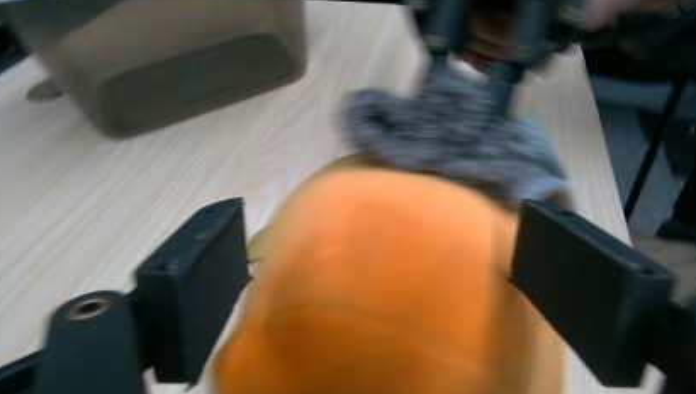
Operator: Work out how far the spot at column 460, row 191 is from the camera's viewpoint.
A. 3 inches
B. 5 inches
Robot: B
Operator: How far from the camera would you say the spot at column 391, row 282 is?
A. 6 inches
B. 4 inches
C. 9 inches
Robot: B
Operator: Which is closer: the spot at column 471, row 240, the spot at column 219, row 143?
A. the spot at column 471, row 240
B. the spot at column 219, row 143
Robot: A
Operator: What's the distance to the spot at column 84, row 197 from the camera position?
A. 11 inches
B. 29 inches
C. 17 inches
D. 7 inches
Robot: A
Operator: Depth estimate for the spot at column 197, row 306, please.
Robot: 3 inches
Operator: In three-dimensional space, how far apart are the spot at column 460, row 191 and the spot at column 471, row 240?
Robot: 1 inch
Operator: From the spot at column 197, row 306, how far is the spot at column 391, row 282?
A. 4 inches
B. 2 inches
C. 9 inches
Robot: B
